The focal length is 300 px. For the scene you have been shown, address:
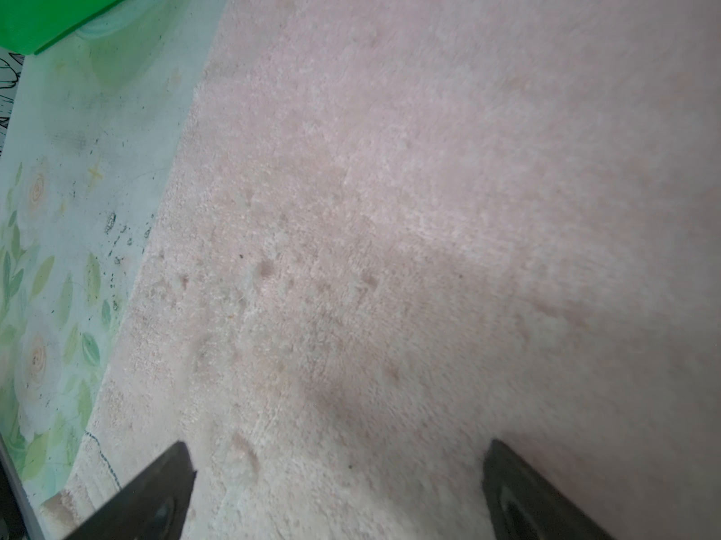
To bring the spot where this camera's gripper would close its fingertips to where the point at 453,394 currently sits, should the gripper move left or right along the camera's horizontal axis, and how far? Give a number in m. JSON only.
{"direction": "right", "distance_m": 0.040}

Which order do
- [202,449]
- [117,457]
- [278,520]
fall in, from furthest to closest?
[117,457], [202,449], [278,520]

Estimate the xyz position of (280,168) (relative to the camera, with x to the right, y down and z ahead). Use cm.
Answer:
(-4.2, -4.8, 15.4)

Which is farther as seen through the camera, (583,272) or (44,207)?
(44,207)

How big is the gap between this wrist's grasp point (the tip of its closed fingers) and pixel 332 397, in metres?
0.033

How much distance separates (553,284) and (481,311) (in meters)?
0.022

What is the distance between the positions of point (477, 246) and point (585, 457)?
0.212 feet

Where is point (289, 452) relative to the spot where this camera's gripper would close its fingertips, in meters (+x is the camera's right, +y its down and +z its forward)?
(-0.023, 0.021, 0.038)

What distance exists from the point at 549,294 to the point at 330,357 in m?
0.082

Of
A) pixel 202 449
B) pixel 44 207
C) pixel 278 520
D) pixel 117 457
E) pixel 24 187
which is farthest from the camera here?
pixel 24 187

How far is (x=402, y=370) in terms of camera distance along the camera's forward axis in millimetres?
114

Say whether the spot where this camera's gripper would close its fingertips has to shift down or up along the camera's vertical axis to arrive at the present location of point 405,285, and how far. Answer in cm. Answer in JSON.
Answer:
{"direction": "up", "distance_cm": 4.9}

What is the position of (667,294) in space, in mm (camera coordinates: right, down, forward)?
(81, 6, 87)

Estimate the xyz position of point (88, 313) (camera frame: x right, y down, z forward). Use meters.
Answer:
(-0.221, 0.033, 0.226)

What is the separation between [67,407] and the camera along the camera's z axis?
223 mm

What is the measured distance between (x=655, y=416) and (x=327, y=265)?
11.1 cm

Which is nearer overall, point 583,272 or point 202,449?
point 583,272

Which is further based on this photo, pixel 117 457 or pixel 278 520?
pixel 117 457

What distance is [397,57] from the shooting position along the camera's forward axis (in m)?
0.134

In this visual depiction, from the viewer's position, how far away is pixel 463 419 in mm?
102

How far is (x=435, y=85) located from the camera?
0.409ft

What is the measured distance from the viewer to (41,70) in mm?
348

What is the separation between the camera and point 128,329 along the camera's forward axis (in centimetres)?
19.8

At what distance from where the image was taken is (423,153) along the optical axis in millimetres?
123

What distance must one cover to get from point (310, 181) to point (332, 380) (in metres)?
0.086

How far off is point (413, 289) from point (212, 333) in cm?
11.4

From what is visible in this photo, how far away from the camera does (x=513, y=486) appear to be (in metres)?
0.076
